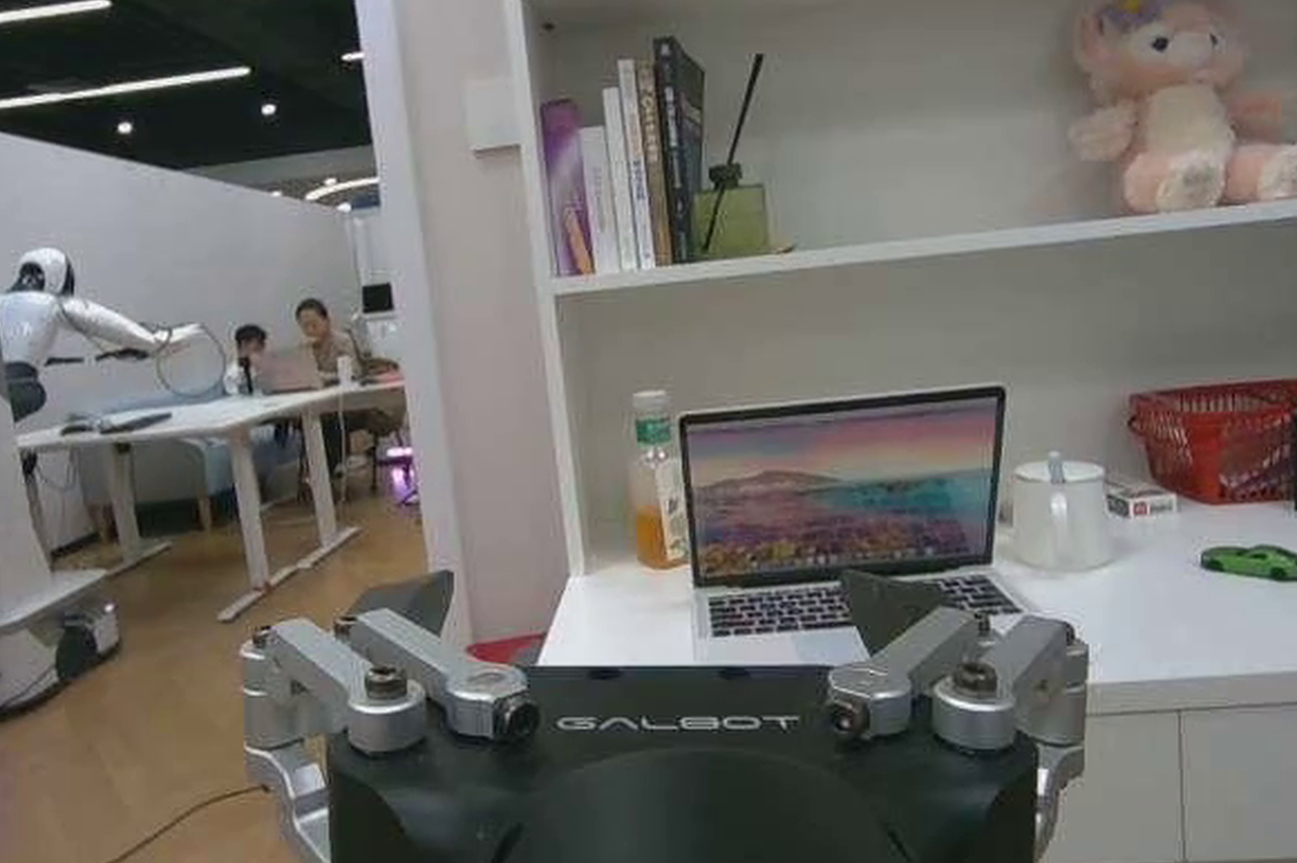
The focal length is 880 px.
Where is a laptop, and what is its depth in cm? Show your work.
Pixel: (848, 510)
Opposite edges: (691, 541), (994, 516)
Span in pixels = √((994 − 691)² + (541 − 516)²) = 304 px
True span ≈ 29.6 cm
Depth = focal length × true span ÷ span in pixels = 880 × 29.6 ÷ 304 = 85.7 cm
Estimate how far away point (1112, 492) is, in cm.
105.3
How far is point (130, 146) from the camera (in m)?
6.481
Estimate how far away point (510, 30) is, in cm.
95.3
